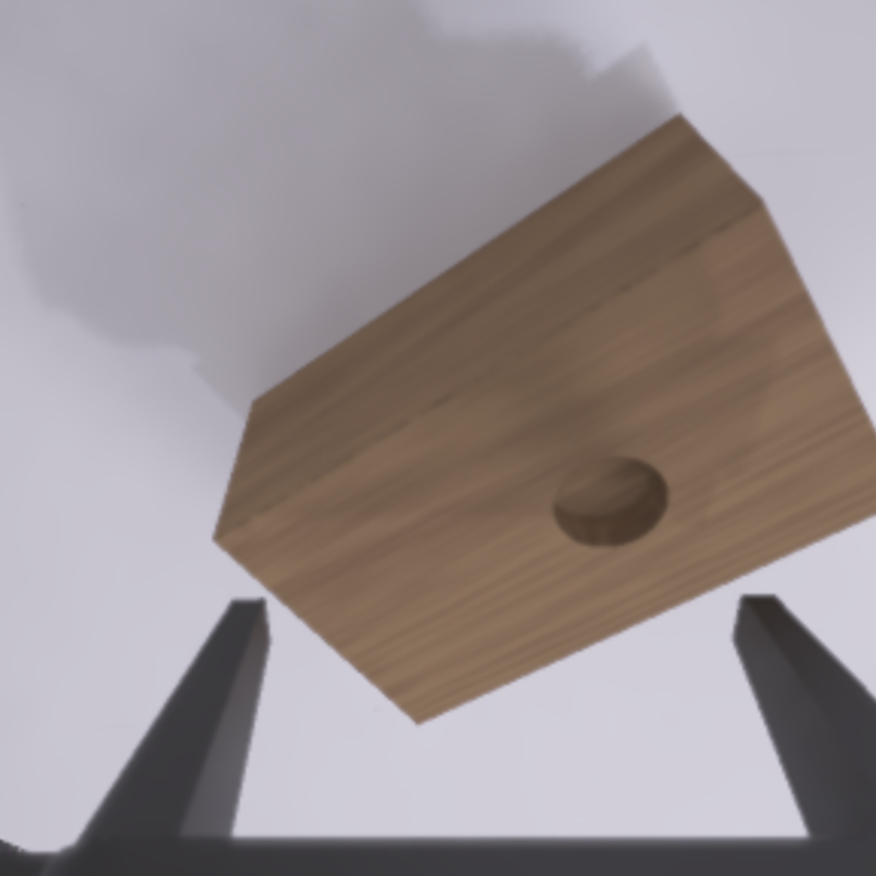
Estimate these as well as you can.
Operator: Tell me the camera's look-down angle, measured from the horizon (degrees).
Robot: 57
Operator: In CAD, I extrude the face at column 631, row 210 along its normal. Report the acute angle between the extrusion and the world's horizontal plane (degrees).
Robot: 0
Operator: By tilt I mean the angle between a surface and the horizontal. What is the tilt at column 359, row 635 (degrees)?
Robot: 0
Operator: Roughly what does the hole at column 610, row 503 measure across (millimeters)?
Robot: 19
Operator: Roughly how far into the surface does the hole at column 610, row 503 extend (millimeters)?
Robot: 7
